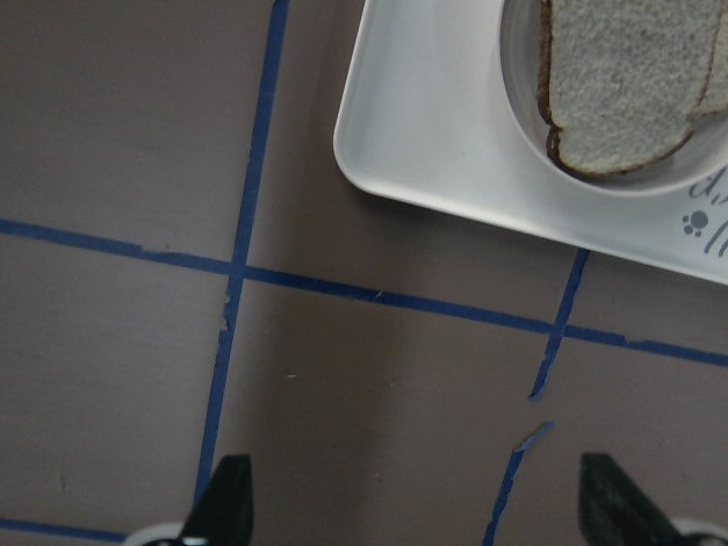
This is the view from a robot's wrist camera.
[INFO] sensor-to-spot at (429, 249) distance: 382 mm
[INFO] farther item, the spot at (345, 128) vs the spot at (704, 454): the spot at (704, 454)
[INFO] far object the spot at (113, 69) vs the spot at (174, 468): the spot at (174, 468)
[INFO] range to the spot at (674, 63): 331 mm
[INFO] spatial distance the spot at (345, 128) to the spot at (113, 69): 148 mm
